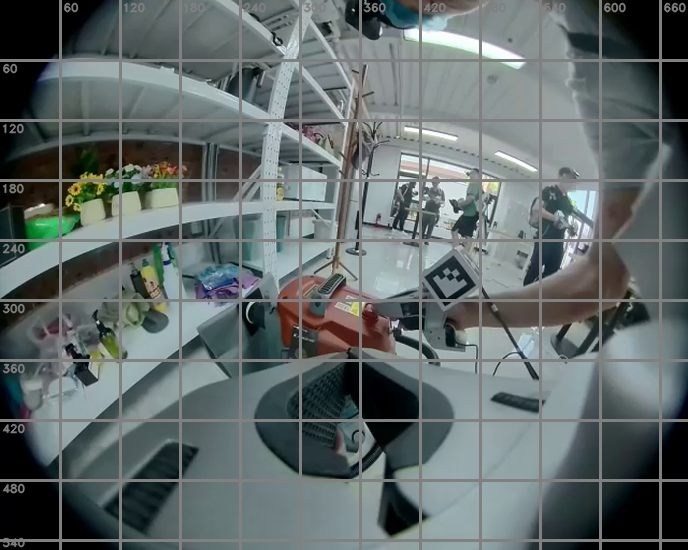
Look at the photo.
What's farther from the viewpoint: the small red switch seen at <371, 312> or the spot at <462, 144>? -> The spot at <462, 144>
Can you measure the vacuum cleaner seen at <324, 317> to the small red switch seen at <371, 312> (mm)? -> 100 millimetres
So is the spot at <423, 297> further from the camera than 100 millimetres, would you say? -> Yep
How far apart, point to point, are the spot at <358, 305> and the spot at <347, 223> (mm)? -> 2262 millimetres
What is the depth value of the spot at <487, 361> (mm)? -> 701 millimetres
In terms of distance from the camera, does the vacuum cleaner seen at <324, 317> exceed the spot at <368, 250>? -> Nope
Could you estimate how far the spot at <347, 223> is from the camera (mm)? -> 2459 millimetres
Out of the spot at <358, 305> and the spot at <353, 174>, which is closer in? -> The spot at <358, 305>
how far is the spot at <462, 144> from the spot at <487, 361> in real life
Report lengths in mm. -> 5218 millimetres
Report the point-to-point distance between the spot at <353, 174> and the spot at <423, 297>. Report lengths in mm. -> 2426 millimetres
